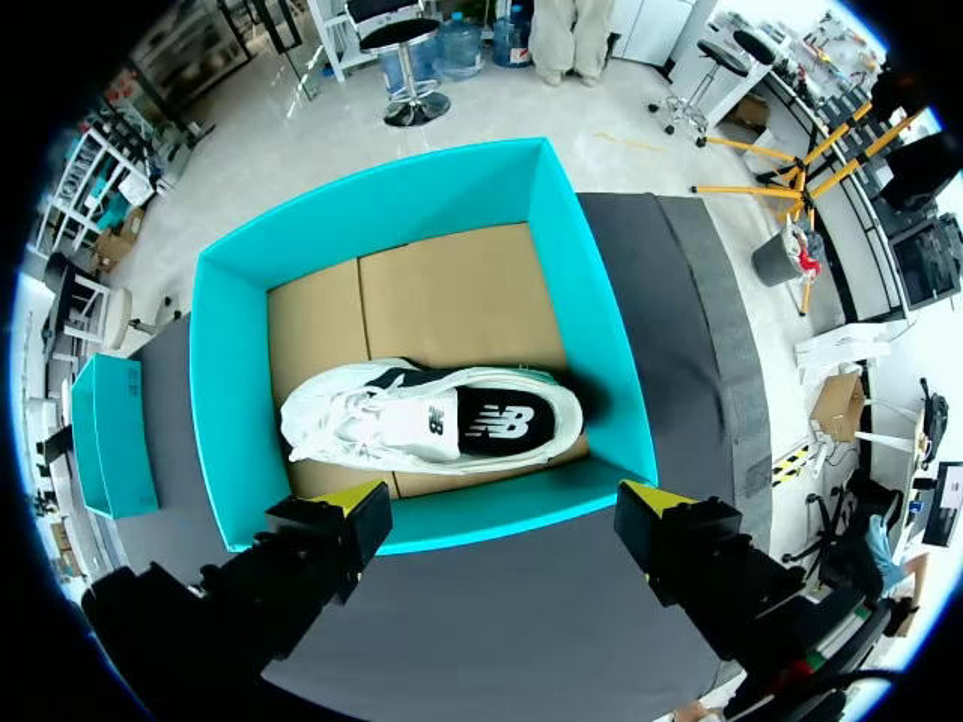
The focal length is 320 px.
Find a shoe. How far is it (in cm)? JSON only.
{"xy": [388, 414], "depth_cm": 23.2}
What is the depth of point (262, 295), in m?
0.316
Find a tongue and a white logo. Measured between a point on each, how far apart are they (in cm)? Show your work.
Tongue: at (419, 427), depth ≈ 22.8 cm
White logo: at (503, 424), depth ≈ 27.8 cm
Difference in the image plane ≈ 6.3 cm
Depth difference = 27.8 - 22.8 = 5.0 cm
Distance = sqrt(difference in the image plane^2 + depth difference^2) = sqrt(6.3^2 + 5.0^2) = 8.0 cm
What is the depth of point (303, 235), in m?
0.254
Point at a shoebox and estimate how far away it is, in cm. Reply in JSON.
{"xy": [449, 256], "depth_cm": 34.2}
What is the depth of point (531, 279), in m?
0.344
